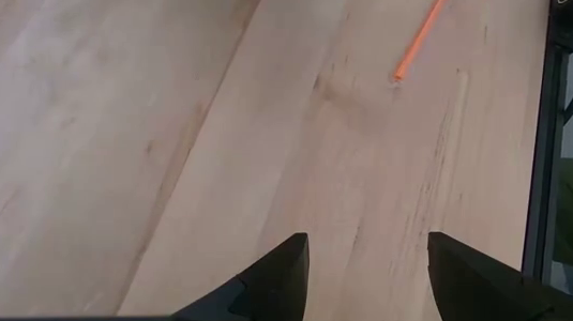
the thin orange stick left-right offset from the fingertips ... Right: 4.5 cm.
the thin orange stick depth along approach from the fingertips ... 15.6 cm.
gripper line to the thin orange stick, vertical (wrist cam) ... Up: 7.6 cm.
